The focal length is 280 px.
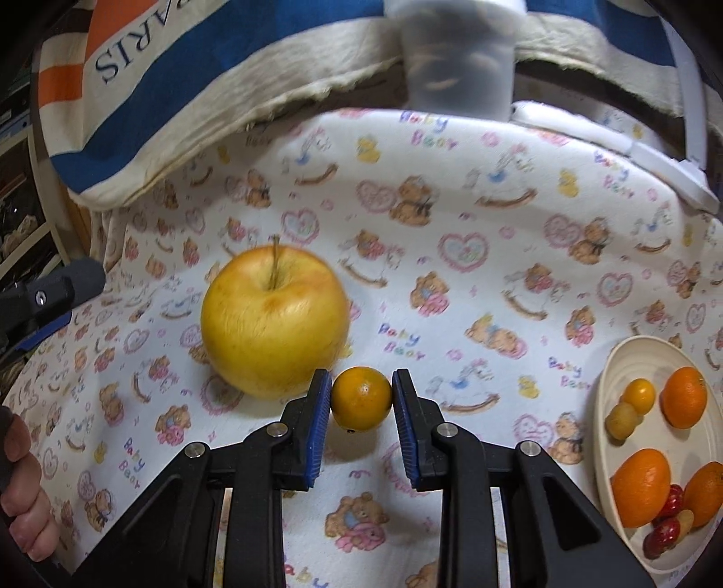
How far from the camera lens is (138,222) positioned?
280mm

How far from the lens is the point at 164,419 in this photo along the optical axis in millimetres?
145

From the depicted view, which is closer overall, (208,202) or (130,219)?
(208,202)

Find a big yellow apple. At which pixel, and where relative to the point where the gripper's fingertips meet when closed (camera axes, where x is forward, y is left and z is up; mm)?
(276, 321), offset (-8, 40, 29)

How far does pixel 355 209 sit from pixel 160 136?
7.04 inches

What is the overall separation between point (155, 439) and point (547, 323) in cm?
29.9

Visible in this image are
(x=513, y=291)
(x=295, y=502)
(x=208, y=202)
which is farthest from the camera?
(x=208, y=202)

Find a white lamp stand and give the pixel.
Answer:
(669, 168)

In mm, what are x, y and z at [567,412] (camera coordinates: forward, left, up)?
(135, -136, -71)

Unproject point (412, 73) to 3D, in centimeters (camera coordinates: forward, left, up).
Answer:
(14.0, -3.5, 16.1)

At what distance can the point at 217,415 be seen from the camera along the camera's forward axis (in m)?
0.151

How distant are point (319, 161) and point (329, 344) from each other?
127 millimetres

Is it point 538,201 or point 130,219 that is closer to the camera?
point 538,201

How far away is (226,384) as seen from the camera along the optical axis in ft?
0.557

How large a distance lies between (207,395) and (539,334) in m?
0.248

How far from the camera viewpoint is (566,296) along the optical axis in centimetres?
17.1

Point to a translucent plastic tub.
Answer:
(457, 59)

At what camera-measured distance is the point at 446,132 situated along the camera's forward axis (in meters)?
0.139

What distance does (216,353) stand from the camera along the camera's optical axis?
0.417 ft

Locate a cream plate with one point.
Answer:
[606,385]

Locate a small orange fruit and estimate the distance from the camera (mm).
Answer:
(362,400), 106 mm

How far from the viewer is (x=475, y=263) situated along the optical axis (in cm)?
18.8
